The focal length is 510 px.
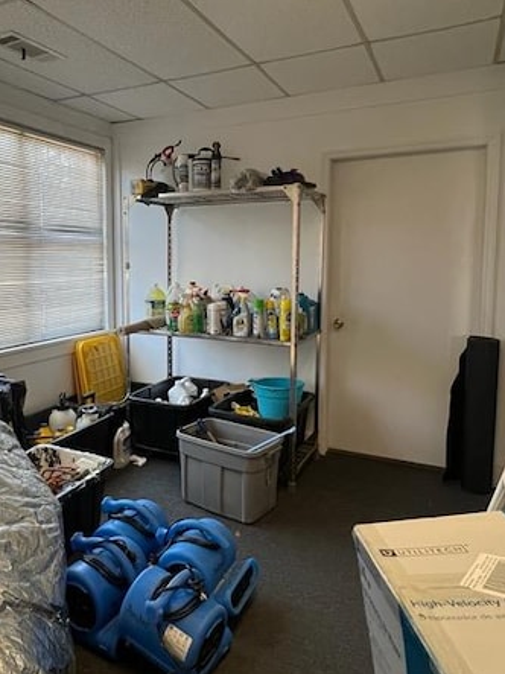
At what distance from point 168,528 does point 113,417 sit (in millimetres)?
1177

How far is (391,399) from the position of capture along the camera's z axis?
3.69 m

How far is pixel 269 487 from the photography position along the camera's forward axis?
2930 mm

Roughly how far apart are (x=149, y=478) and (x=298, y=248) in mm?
1778

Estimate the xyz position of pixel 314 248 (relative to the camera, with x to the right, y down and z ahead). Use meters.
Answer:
(0.39, -0.63, 3.63)

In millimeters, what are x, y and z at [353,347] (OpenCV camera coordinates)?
(665, 56, 3735)

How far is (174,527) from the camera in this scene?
2182mm

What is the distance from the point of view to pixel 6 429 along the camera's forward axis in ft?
6.48

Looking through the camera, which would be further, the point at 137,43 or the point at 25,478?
the point at 137,43

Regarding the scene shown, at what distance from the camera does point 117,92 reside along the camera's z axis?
10.4 ft

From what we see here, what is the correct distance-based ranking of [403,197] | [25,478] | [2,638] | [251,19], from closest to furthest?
1. [2,638]
2. [25,478]
3. [251,19]
4. [403,197]

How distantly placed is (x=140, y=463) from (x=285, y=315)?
139 centimetres

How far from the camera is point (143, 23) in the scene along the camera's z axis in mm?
2253

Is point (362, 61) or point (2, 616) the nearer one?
point (2, 616)

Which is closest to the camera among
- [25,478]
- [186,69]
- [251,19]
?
[25,478]

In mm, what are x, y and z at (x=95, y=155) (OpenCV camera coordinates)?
(-1294, -1482, 3878)

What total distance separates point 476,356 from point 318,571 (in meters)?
1.55

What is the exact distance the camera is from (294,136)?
11.7 feet

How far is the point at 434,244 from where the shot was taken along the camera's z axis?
3.46 meters

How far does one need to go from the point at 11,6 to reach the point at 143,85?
1165 millimetres

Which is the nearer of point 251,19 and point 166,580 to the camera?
point 166,580

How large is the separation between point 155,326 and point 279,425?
47.5 inches

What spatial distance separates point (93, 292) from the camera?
4.01 m
